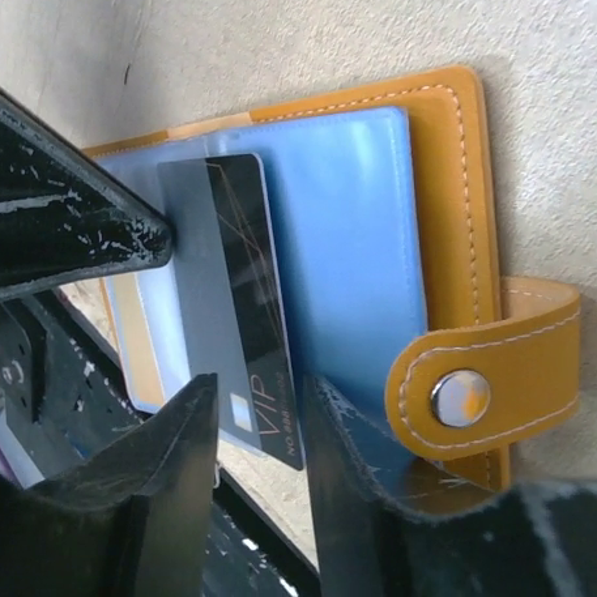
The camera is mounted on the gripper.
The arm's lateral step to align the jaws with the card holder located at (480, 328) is 1.4 in to the right.
